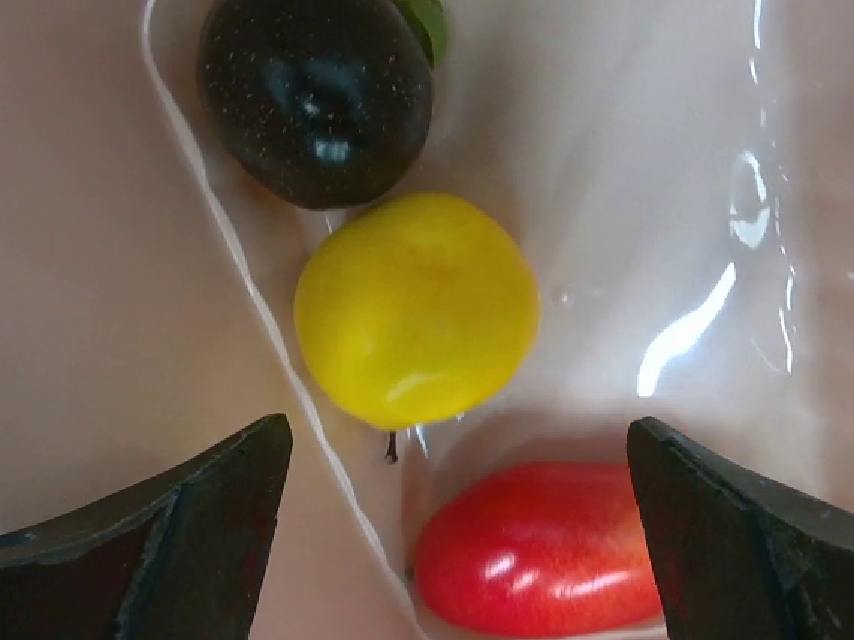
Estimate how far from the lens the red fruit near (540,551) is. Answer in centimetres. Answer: 20.1 centimetres.
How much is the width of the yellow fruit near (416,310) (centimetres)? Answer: That'd be about 7.1 centimetres.
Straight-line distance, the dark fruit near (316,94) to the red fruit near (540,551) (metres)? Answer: It comes to 0.157 metres.
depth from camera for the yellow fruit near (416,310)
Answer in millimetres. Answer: I'd estimate 156 millimetres.
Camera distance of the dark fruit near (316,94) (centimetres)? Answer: Close to 14.3 centimetres.
